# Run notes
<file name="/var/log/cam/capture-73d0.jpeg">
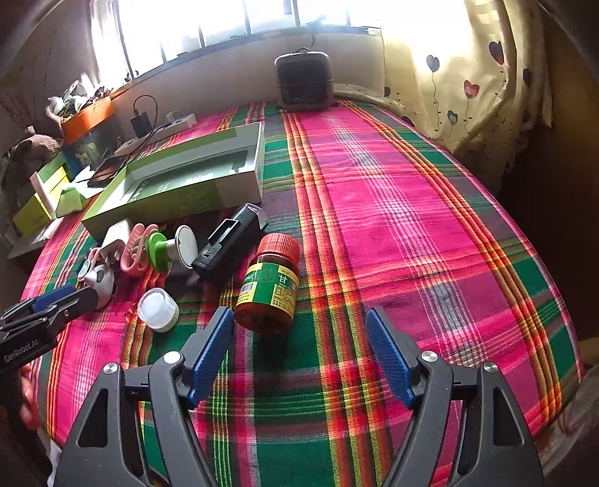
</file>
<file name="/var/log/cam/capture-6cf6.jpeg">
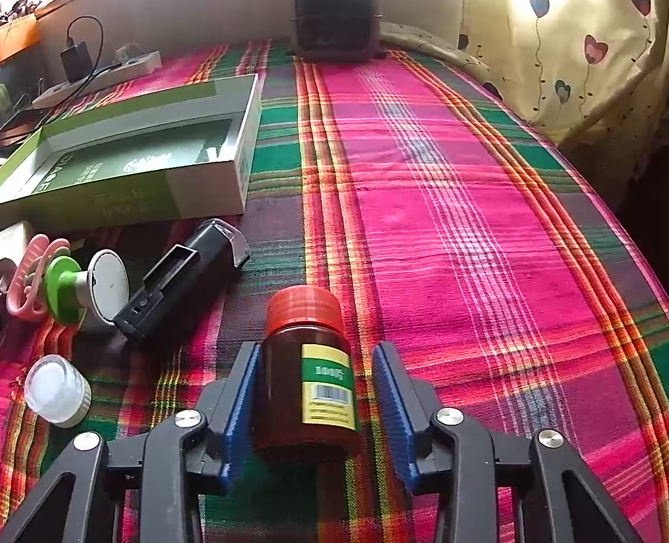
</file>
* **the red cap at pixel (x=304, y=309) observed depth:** 116 mm
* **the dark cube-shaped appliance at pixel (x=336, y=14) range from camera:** 346 mm
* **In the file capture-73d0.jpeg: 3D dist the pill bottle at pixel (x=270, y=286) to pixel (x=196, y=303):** 67 mm
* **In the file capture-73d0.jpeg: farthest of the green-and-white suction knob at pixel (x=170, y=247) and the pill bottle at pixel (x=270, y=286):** the green-and-white suction knob
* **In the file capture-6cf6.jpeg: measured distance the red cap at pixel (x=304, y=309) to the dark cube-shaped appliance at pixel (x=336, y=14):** 405 mm
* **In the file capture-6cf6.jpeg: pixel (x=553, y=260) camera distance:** 162 mm
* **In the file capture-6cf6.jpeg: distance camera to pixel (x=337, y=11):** 343 mm
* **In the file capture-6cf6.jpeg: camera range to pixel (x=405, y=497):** 94 mm
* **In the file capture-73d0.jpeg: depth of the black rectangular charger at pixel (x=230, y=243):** 156 mm
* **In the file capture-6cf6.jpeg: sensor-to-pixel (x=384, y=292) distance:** 150 mm
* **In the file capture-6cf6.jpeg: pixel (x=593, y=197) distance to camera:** 205 mm
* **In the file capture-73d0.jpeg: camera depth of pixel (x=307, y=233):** 179 mm
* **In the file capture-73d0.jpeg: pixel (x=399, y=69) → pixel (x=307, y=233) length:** 594 mm
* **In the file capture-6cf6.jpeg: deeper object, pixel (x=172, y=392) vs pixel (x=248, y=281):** pixel (x=248, y=281)
